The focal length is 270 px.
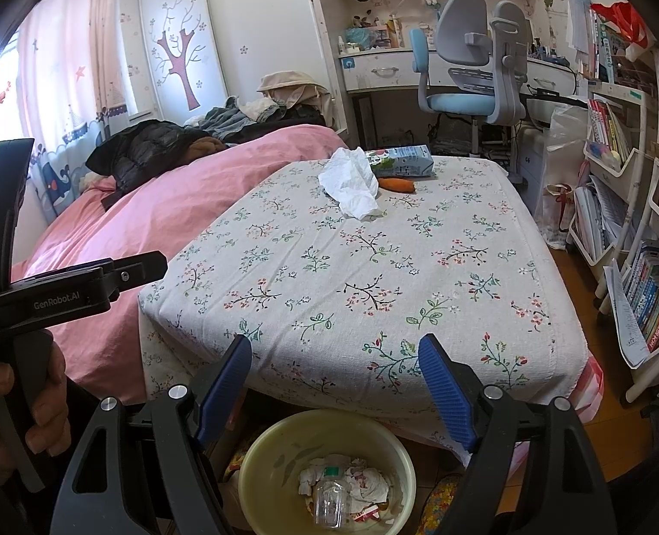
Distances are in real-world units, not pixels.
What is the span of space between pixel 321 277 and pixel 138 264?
0.170 meters

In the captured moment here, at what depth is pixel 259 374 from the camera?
0.759 ft

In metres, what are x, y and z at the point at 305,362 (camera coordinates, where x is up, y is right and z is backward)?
(-0.074, -0.019, -0.196)

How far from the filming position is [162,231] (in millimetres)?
389

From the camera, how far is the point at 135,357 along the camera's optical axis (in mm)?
288

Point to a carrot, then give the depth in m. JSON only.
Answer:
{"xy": [395, 185], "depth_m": 0.392}

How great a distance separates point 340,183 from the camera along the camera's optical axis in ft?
1.295

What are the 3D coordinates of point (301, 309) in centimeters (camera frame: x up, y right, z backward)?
(-3.6, -2.4, -22.6)

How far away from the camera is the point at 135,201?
1.865 feet

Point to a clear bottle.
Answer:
(328, 502)

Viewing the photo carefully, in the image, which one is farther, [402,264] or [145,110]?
[145,110]

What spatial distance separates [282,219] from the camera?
15.20 inches

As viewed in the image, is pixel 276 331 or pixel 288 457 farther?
pixel 288 457

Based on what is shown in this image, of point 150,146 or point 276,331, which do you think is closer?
point 276,331

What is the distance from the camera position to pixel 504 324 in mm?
166

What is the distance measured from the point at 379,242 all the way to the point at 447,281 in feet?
0.315

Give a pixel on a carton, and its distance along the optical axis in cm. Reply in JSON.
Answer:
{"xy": [400, 160], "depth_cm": 40.2}

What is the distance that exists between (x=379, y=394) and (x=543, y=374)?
0.126m

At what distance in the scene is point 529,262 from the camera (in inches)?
8.26

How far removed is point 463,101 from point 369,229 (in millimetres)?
752
